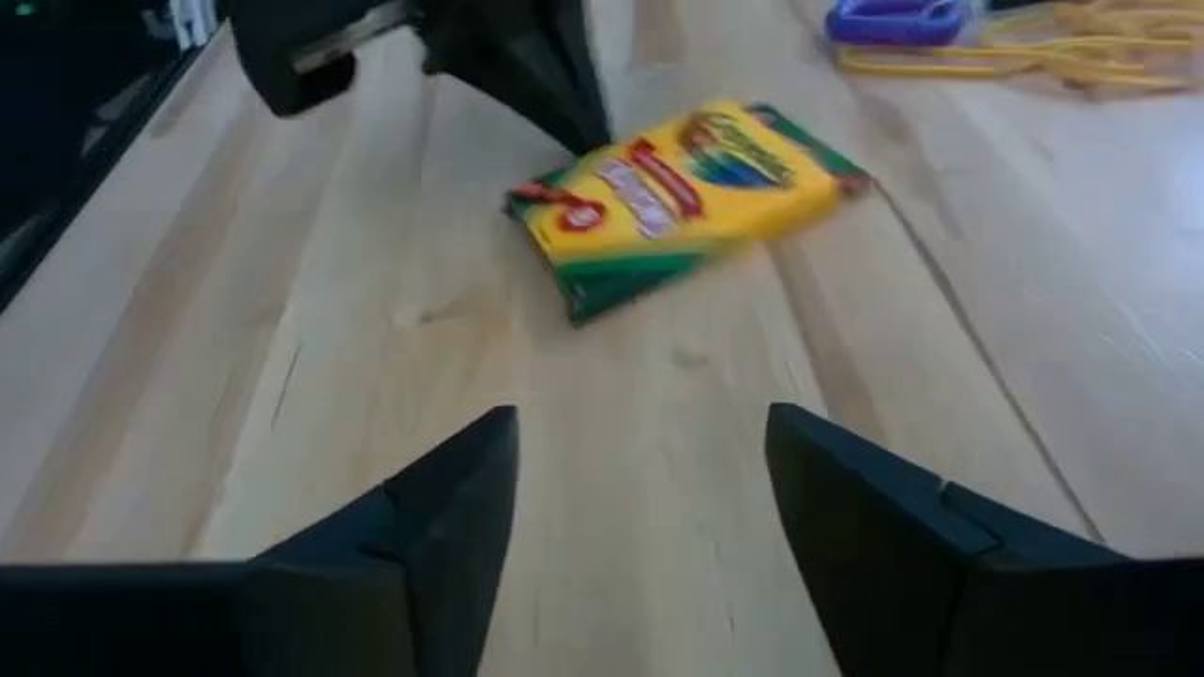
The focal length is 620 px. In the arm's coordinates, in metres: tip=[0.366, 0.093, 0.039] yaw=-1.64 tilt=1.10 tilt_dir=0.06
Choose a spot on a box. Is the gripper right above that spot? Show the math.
Box: at (681, 179)
Spot straight below the gripper: (695, 551)
Error right in the picture: about 0.009 m (measured parallel to the ground, though from here the point appears left of the landing spot)
Error up in the picture: about 0.128 m
Picture right, in the arm's axes = (cos(yaw), sin(yaw)) = (cos(-1.64), sin(-1.64)) = (-0.069, -0.998)
Picture up, in the arm's axes = (-sin(yaw), cos(yaw)) = (0.998, -0.069)
Move = error right * picture right + error up * picture up = 0.009 * (-0.069, -0.998) + 0.128 * (0.998, -0.069) = (0.127, -0.018) m
Target = tip + move = (0.366, 0.093) + (0.127, -0.018) = (0.493, 0.075) m
Length of the move = sqrt(0.127^2 + (-0.018)^2) = 0.128 m
Lined up (within 0.02 m)? 0.128 >= 0.02, so no
